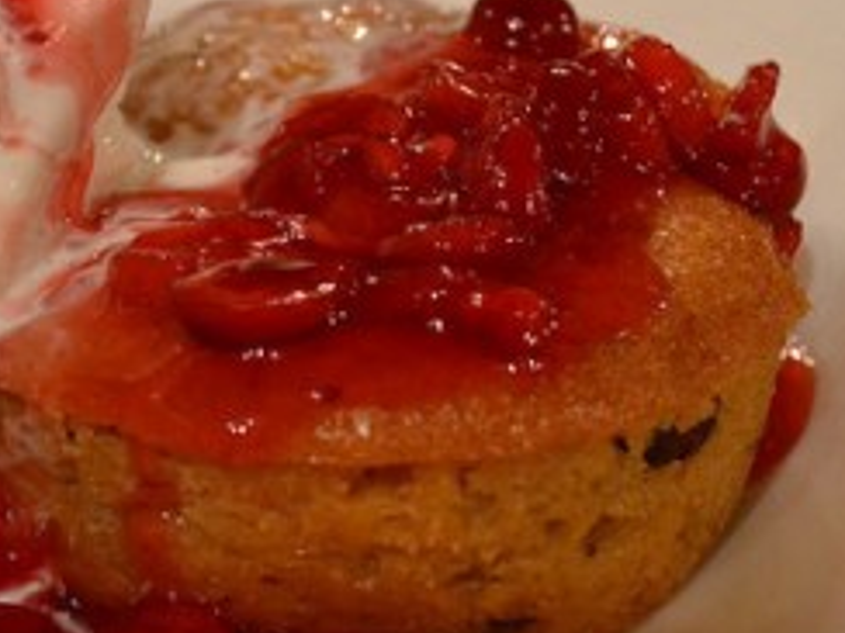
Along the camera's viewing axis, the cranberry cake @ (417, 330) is 0.261 m out.
